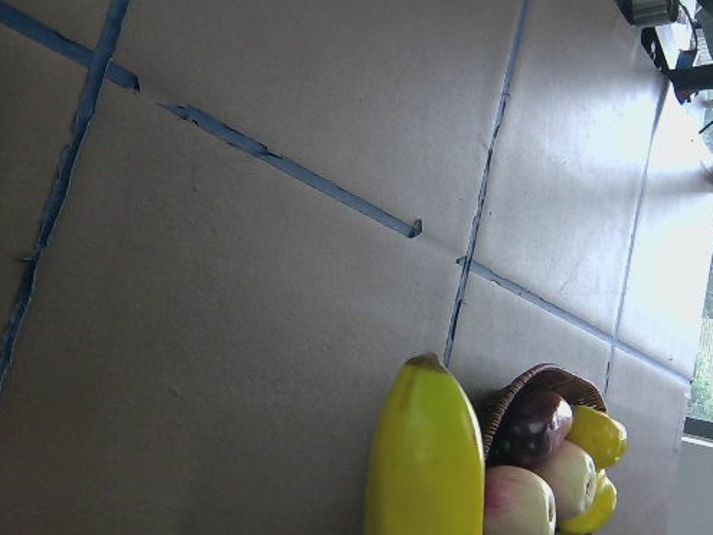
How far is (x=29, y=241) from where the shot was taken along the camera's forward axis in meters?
0.33

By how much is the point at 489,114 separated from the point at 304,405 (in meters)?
0.34

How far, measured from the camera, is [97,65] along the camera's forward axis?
0.35m

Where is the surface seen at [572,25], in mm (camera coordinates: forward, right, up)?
(775, 247, 277)

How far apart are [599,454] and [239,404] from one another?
45.6 centimetres

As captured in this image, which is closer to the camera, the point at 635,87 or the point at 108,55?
the point at 108,55

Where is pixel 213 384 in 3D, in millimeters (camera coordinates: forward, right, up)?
(430, -92, -75)

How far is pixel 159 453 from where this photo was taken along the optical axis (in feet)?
1.32

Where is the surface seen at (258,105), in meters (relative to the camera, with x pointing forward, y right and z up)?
(0.440, -0.065, 0.107)

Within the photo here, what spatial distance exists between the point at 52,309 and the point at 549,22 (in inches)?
23.88

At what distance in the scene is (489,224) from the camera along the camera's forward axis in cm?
66.9

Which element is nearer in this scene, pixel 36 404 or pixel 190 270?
pixel 36 404

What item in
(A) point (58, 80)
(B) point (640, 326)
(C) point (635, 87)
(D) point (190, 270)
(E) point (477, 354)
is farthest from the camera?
(B) point (640, 326)

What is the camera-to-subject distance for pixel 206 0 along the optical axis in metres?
0.40

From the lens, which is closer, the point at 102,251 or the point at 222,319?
the point at 102,251

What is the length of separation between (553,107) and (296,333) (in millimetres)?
440

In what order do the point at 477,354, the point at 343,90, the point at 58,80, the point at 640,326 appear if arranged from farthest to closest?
the point at 640,326 → the point at 477,354 → the point at 343,90 → the point at 58,80

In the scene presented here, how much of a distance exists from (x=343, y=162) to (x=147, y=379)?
0.22 m

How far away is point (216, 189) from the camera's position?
16.50 inches

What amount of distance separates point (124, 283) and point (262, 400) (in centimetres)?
13.7

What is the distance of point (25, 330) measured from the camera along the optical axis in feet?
1.10

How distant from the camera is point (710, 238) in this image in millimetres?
1271

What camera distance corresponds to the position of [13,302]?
0.33 meters
